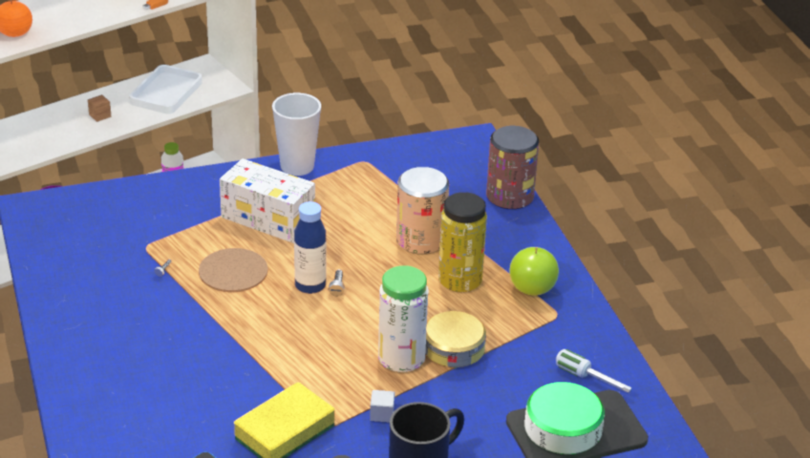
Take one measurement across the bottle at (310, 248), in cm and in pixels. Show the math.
True size ≈ 4.4 cm
Edges: (294, 248), (326, 248)
Size in pixels = 326 − 294 = 32 px
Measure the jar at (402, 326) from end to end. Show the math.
True size ≈ 14.7 cm
Edges: (400, 371), (405, 266)
Size in pixels = √((405 − 400)² + (371 − 266)²) = 105 px
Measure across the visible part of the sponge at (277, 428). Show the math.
True size ≈ 11.6 cm
Edges: (247, 447), (323, 400)
Size in pixels = √((323 − 247)² + (447 − 400)²) = 89 px
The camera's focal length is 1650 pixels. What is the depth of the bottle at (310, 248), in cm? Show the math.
Distance = focal length × true size / size in pixels = 1650 × 4.4 / 32 = 226.9 cm
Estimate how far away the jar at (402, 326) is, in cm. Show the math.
Distance = focal length × true size / size in pixels = 1650 × 14.7 / 105 = 231.0 cm
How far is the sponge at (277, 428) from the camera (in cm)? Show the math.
Distance = focal length × true size / size in pixels = 1650 × 11.6 / 89 = 215.1 cm
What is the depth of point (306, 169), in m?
2.569
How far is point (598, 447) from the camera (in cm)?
179.1
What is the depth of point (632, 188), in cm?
362.4
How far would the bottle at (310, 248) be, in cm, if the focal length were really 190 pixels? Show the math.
Distance = focal length × true size / size in pixels = 190 × 4.4 / 32 = 26.1 cm
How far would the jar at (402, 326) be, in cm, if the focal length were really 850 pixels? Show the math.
Distance = focal length × true size / size in pixels = 850 × 14.7 / 105 = 119.0 cm
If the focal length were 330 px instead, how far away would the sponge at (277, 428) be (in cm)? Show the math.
Distance = focal length × true size / size in pixels = 330 × 11.6 / 89 = 43.0 cm
